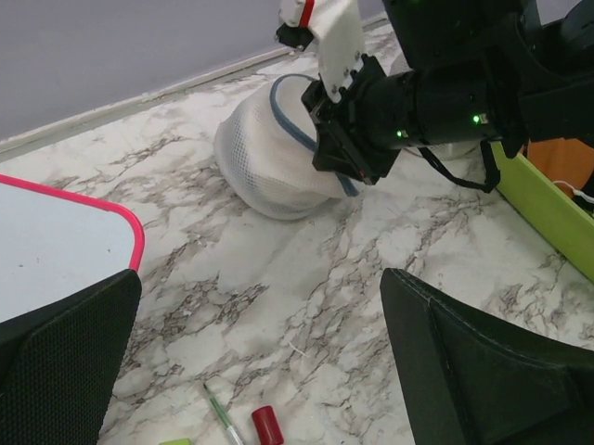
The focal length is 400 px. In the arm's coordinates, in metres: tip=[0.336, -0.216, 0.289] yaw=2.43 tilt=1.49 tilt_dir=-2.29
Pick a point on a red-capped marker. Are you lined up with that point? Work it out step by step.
Red-capped marker: at (263, 416)
Where the gripper would land if lowered vertically: (241, 418)
Gap right in the picture ≈ 0.018 m
Gap up in the picture ≈ -0.001 m
Picture right, in the arm's axes = (cos(yaw), sin(yaw)) = (cos(2.43), sin(2.43)) = (-0.757, 0.653)
Picture up, in the arm's axes = (-sin(yaw), cos(yaw)) = (-0.653, -0.757)
Move = gap right × picture right + gap up × picture up = 0.018 × (-0.757, 0.653) + (-0.001) × (-0.653, -0.757) = (-0.013, 0.013) m
New position = tip + move = (0.336, -0.216) + (-0.013, 0.013) = (0.323, -0.203) m
Distance to move = √((-0.013)² + 0.013²) = 0.018 m
Lined up (within 0.02 m)? 0.018 < 0.02, so yes
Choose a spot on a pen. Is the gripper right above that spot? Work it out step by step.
Pen: at (216, 407)
Where the gripper would land if lowered vertically: (241, 418)
Gap right in the picture ≈ -0.024 m
Gap up in the picture ≈ 0.007 m
Picture right, in the arm's axes = (cos(yaw), sin(yaw)) = (cos(2.43), sin(2.43)) = (-0.757, 0.653)
Picture up, in the arm's axes = (-sin(yaw), cos(yaw)) = (-0.653, -0.757)
Move = gap right × picture right + gap up × picture up = -0.024 × (-0.757, 0.653) + 0.007 × (-0.653, -0.757) = (0.014, -0.021) m
New position = tip + move = (0.336, -0.216) + (0.014, -0.021) = (0.350, -0.237) m
Distance to move = √(0.014² + (-0.021)²) = 0.025 m
Lined up (within 0.02 m)? 0.025 ≥ 0.02, so no
